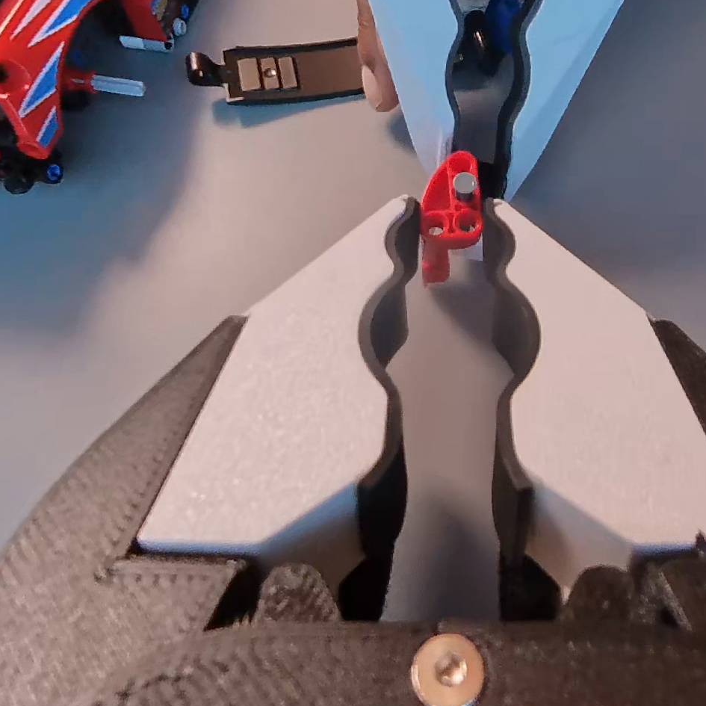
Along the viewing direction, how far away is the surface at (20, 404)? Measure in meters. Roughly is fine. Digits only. 0.18
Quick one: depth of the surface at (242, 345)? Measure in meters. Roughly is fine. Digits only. 0.09
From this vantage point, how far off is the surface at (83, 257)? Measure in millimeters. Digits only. 195
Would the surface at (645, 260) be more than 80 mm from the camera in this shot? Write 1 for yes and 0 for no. 1
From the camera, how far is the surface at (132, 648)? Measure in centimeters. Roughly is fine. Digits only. 6
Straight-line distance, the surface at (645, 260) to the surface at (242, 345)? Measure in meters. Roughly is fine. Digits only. 0.14
